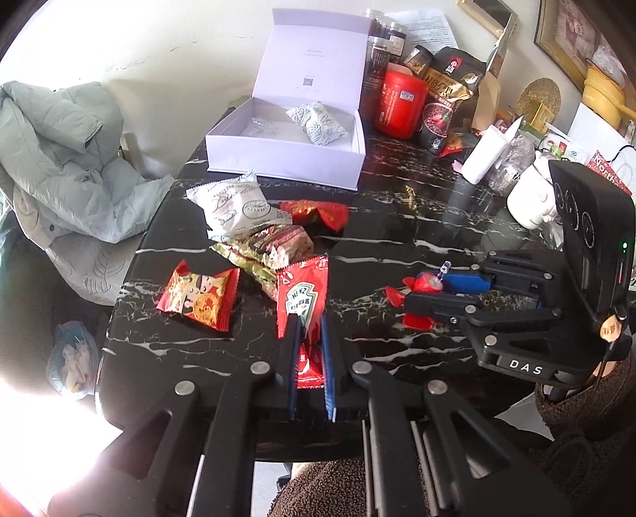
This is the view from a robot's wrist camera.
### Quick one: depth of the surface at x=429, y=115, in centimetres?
45.8 cm

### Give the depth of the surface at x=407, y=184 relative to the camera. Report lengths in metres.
0.372 m

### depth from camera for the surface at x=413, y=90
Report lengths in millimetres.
400 mm

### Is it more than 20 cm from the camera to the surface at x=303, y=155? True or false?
true

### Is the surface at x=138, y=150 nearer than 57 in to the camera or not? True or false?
true

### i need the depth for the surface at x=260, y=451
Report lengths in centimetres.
13.5 cm

